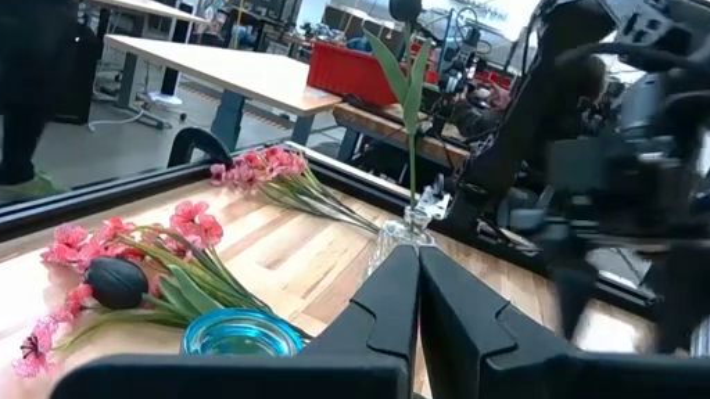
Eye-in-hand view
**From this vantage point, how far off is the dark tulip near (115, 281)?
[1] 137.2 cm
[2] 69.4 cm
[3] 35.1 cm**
3

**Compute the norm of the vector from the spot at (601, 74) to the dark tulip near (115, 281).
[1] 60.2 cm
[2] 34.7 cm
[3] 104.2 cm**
1

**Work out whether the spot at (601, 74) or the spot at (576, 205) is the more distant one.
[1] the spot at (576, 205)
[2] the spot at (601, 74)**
2

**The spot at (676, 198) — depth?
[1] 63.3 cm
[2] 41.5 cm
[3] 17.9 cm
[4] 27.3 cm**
4

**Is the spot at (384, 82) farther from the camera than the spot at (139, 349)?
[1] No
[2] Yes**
2

